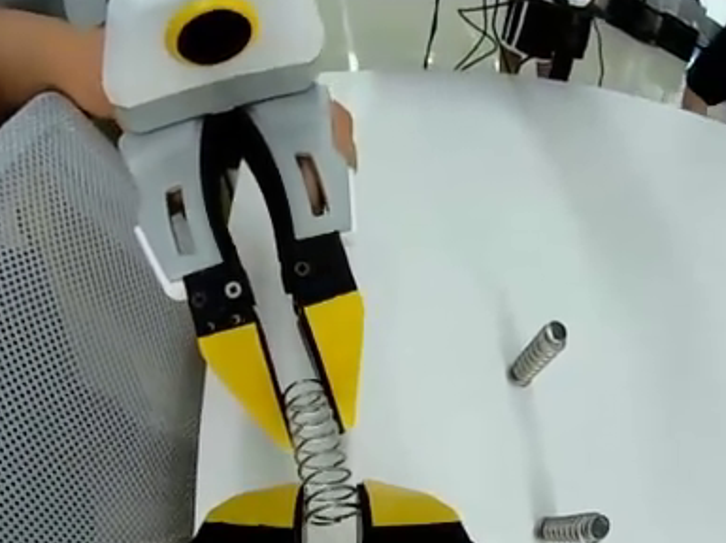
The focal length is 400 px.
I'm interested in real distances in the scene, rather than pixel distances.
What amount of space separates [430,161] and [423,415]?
0.736ft

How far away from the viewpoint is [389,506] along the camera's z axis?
8.9 centimetres

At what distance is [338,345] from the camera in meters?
0.135

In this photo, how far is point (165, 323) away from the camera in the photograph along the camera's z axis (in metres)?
0.225

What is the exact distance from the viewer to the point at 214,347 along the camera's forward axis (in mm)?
127

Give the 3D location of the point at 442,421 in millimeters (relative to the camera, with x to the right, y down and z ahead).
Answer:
(46, 82, 209)

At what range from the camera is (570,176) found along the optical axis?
1.117ft

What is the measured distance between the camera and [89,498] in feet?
0.468

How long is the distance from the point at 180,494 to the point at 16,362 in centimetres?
12.9

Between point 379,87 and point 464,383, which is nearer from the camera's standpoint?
point 464,383

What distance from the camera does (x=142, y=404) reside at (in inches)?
7.74

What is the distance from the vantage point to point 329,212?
0.138 metres

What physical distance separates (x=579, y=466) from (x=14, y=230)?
328 mm

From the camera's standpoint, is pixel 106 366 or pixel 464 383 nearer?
pixel 106 366

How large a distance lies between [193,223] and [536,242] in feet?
0.821

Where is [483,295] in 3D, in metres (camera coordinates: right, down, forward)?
(0.081, 0.015, 0.260)

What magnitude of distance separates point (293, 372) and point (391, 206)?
151 mm

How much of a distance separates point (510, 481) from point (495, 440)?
0.026m

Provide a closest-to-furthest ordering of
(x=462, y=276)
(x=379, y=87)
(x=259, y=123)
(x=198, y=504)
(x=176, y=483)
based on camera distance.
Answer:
(x=259, y=123)
(x=198, y=504)
(x=176, y=483)
(x=462, y=276)
(x=379, y=87)

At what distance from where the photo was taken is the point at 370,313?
0.823 ft

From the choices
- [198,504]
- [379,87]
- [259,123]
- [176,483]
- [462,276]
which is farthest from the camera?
[379,87]

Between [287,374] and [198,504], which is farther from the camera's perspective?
[287,374]

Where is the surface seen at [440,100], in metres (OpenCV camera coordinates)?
(0.089, -0.191, 0.414)
